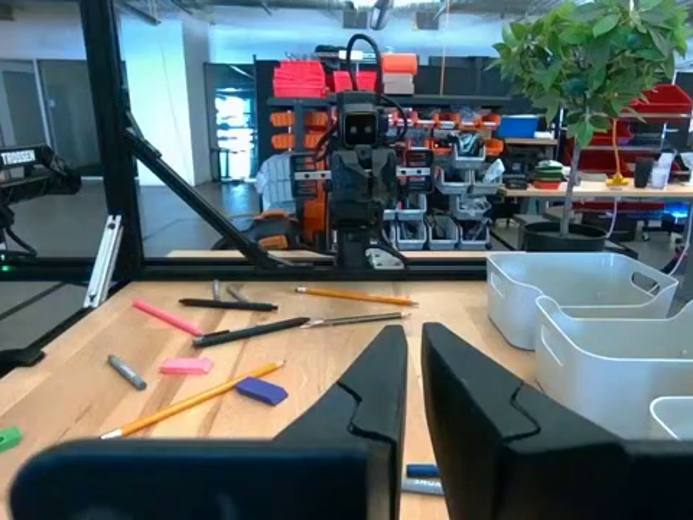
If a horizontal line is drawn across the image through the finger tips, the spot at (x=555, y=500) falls below it.
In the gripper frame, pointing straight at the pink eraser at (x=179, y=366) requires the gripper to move down.
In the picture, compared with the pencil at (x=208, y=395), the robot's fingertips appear higher.
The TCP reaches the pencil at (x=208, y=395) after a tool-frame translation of 6.3 inches to the left, 8.5 inches down and 10.7 inches forward.
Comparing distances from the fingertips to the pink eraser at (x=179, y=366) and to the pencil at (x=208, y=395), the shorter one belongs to the pencil.
